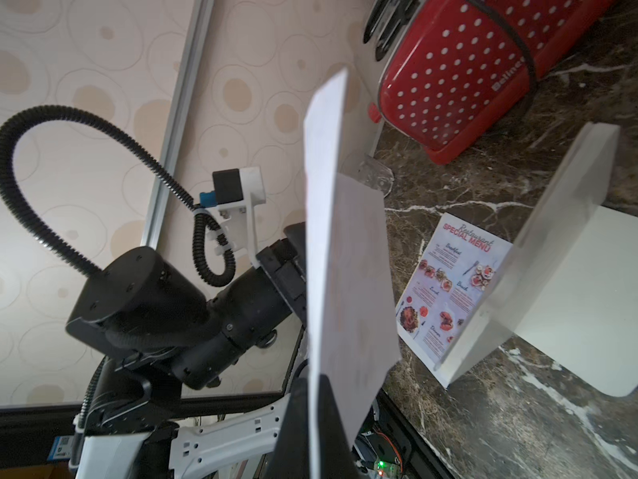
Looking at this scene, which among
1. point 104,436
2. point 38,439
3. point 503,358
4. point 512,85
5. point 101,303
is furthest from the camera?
point 38,439

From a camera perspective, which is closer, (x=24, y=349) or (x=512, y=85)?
(x=512, y=85)

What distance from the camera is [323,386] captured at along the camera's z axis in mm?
85

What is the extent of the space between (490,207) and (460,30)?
21.3 centimetres

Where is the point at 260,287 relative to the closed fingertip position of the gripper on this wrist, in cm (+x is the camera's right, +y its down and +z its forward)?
(-4.9, -1.1, 13.8)

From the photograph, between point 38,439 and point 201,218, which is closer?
point 201,218

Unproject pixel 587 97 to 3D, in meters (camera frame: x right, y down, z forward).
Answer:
(0.311, -0.154, 0.319)

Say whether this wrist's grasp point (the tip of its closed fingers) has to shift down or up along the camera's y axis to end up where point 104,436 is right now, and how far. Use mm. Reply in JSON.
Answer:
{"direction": "down", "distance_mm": 105}

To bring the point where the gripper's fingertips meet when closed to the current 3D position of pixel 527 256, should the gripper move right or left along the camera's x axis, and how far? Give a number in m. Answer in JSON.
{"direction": "right", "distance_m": 0.124}

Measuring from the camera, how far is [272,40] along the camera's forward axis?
552 millimetres

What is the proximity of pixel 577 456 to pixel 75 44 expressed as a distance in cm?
83.9

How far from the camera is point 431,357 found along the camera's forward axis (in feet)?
1.37

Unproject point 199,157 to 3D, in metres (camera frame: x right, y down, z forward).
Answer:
(-0.249, -0.158, 0.548)

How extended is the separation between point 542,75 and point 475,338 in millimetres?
368

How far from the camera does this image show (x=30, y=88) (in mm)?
418

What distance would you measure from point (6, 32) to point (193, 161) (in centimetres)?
30.2

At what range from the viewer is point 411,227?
502mm

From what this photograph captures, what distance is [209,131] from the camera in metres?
0.54

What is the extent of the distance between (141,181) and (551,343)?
0.67 metres

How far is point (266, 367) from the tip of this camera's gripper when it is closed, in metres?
0.75

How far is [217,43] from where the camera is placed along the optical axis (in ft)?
1.68

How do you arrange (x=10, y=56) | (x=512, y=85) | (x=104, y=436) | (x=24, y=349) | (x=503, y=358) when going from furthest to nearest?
(x=24, y=349) > (x=10, y=56) > (x=512, y=85) > (x=503, y=358) > (x=104, y=436)

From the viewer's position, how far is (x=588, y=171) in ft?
0.47

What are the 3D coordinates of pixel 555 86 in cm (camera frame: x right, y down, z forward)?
(30.0, -18.2, 34.8)

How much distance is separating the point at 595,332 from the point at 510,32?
296mm

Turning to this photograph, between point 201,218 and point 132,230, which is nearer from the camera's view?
point 201,218

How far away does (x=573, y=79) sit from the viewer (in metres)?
0.33
